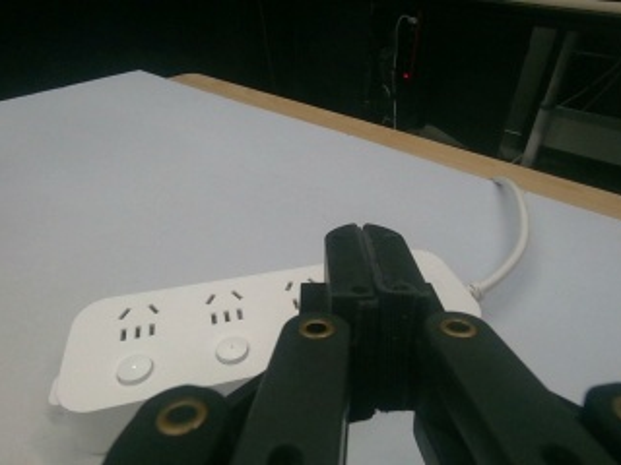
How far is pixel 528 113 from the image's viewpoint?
5.546ft

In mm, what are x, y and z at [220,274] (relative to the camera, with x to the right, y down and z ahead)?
(-61, 28, 287)

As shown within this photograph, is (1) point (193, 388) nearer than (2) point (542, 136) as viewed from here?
Yes

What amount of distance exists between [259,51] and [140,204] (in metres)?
1.436

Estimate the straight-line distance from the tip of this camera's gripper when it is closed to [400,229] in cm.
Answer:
23.3

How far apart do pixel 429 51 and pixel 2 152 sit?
1.966 m

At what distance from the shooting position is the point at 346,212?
13.99 inches

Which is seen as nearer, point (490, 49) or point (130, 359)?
point (130, 359)

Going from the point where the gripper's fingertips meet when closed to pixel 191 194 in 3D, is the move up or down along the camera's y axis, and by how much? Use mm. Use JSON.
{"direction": "up", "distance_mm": 40}

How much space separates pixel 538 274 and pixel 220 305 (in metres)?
0.224

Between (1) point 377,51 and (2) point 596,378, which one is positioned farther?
(1) point 377,51

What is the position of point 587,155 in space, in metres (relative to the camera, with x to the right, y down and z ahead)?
(1.009, -0.280, 1.523)

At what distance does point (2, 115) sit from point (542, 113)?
1629 millimetres

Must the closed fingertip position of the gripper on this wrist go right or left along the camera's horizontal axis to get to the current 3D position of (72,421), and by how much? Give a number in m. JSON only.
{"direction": "left", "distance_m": 0.108}

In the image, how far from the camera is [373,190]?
1.268 feet

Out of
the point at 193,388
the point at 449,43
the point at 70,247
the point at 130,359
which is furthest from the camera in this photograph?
the point at 449,43

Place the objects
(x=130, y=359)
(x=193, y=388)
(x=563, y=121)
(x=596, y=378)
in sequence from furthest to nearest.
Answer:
(x=563, y=121), (x=596, y=378), (x=130, y=359), (x=193, y=388)

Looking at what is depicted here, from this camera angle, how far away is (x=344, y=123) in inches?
22.02

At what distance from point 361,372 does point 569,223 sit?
0.348 metres

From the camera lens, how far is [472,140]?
6.319 ft

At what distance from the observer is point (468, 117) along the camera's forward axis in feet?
6.262

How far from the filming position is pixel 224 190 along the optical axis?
1.242 ft

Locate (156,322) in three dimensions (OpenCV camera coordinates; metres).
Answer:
(-0.077, 0.045, 0.210)

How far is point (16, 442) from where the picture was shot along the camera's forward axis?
19.0 cm

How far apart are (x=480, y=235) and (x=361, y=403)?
0.932 ft

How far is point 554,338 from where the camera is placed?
0.250 m

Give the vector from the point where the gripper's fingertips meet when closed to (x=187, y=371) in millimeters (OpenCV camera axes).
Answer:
(-64, 55, 74)
